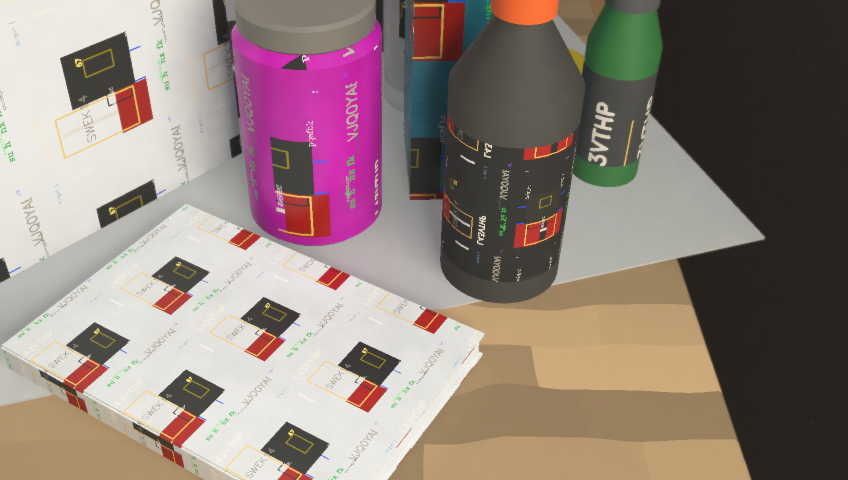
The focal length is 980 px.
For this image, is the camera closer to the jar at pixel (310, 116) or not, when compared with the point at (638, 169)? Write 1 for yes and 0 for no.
1
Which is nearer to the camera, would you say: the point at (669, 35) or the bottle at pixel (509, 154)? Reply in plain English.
The bottle at pixel (509, 154) is closer.
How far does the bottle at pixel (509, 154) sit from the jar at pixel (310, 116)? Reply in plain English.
About 10.2 centimeters apart.
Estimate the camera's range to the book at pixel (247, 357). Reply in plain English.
The book at pixel (247, 357) sits about 45.9 centimeters away.
